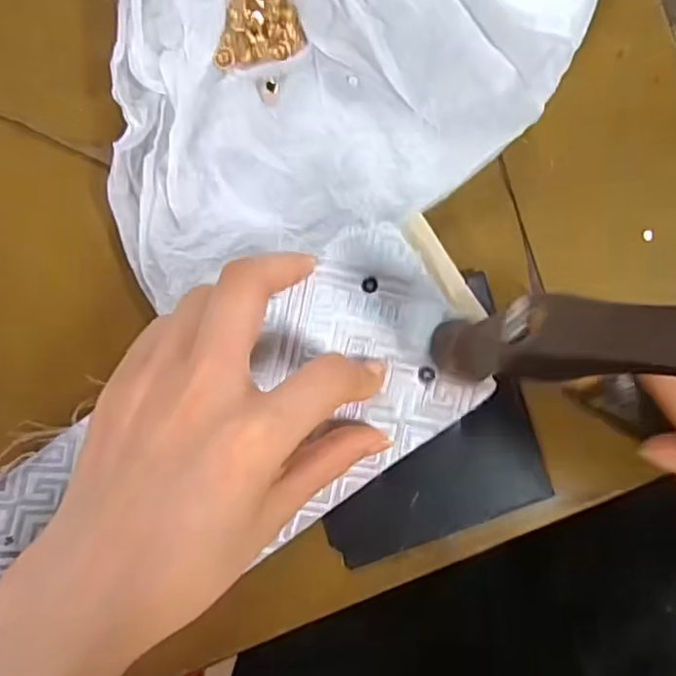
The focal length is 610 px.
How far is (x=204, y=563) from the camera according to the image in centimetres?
20.8

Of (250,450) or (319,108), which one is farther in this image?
(319,108)

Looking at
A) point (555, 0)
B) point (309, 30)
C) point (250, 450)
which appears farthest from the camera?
point (309, 30)

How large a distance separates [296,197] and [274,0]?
0.306ft

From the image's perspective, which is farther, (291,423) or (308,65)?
(308,65)

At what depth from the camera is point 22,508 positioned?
0.246 meters

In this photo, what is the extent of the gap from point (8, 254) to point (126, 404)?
10.1 cm

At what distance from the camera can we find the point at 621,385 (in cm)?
19.9

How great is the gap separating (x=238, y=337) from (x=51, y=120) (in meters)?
0.144

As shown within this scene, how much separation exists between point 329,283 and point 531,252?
102 mm

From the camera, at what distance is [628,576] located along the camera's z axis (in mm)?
445

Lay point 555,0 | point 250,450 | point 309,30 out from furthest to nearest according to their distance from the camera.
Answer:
point 309,30
point 555,0
point 250,450

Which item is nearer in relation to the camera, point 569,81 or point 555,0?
point 555,0

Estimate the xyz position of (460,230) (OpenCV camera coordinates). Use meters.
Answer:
(0.060, -0.053, 0.290)

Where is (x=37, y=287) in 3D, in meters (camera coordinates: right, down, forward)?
(-0.128, -0.023, 0.264)

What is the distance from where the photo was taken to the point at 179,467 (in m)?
0.201

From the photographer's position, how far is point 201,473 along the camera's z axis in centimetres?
19.9

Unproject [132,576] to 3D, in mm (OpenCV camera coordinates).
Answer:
(-64, 73, 201)

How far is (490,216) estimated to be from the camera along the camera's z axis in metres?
0.290

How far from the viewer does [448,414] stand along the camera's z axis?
27.4cm

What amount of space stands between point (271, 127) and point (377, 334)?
4.24 inches

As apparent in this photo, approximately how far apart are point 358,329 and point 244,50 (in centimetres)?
13.9

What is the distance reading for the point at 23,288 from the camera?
0.262m
